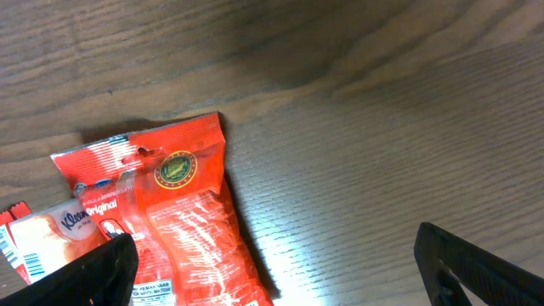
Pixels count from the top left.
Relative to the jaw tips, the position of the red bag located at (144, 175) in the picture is higher.
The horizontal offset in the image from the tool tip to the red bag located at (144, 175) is 8.3 centimetres to the left.
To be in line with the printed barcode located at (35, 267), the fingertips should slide 13.8 centimetres to the left.
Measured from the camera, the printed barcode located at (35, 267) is 16.1 centimetres away.
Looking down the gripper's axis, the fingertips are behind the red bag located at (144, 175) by 8.6 centimetres.
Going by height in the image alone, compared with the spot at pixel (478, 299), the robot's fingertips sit higher.
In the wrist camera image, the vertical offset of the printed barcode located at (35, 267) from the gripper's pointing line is 5.8 centimetres down.
